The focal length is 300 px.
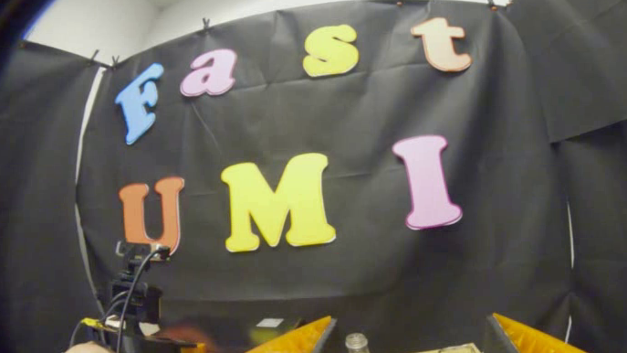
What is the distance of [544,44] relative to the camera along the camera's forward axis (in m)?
0.659

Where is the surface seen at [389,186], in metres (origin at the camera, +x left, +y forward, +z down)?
(-0.217, 0.826, 0.031)

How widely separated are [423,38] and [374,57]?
19.4 centimetres

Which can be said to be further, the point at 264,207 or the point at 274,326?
the point at 264,207

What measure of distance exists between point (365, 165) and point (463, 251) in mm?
407

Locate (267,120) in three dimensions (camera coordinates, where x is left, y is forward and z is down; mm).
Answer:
(159, 959, -208)

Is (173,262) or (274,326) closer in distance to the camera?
(274,326)

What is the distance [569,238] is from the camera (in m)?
0.633

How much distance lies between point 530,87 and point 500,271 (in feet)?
2.344

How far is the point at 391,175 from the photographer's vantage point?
2.730 ft

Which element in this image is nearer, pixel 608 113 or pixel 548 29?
pixel 608 113

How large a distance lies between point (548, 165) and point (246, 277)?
3.370 feet

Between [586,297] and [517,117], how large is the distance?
0.702 m

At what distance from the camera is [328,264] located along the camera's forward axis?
0.817 metres

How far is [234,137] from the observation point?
3.171 ft

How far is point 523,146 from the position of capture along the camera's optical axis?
743 mm

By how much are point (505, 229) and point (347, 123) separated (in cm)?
61.7

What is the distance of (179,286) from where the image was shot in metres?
0.880

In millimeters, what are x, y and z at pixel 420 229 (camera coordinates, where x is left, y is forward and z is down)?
(-298, 778, 171)

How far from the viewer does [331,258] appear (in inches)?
32.26

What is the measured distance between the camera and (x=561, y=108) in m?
0.634
